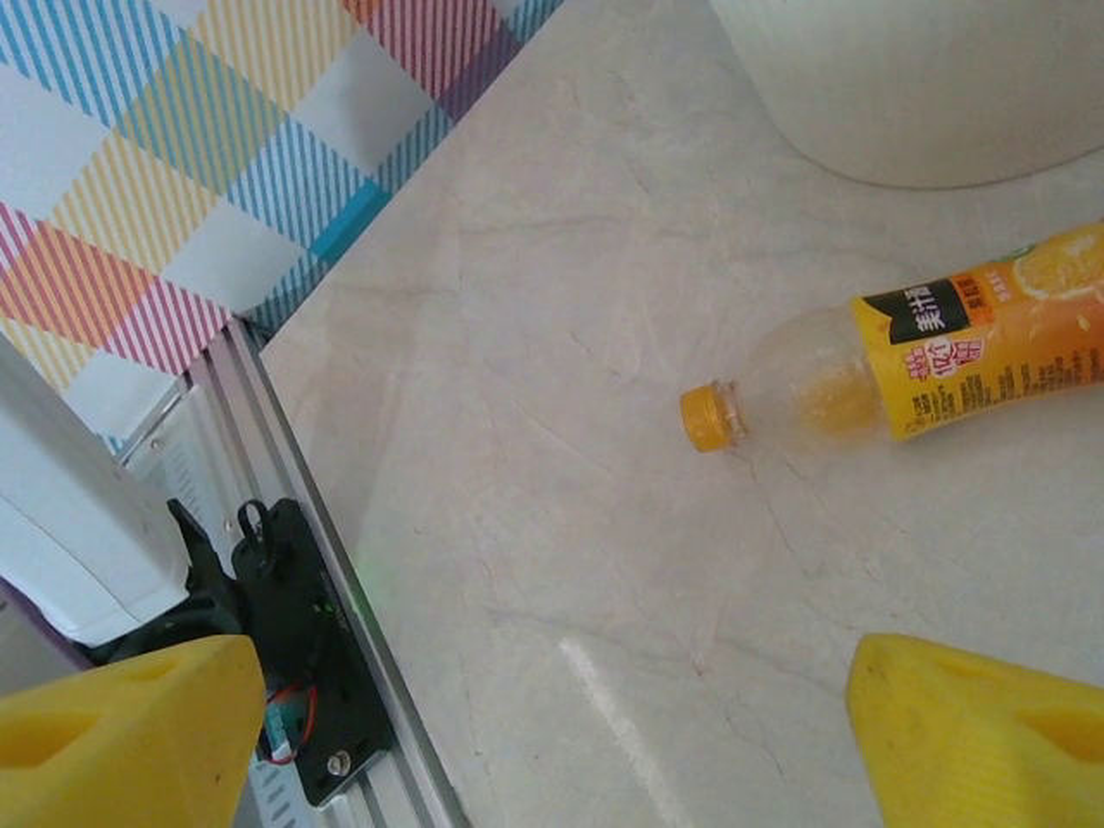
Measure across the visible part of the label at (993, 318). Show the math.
Real span ≈ 5.2 cm
Edge pixels: (977, 268), (1019, 399)
Apparent span = sqrt((1019 - 977)^2 + (399 - 268)^2) = 138 px
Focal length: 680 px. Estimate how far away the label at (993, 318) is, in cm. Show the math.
Distance = focal length * real span / apparent span = 680 * 5.2 / 138 = 25.6 cm
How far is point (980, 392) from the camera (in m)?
0.252
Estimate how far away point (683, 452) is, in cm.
35.1
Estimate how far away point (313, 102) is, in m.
0.529
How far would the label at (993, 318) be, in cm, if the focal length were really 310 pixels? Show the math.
Distance = focal length * real span / apparent span = 310 * 5.2 / 138 = 11.7 cm
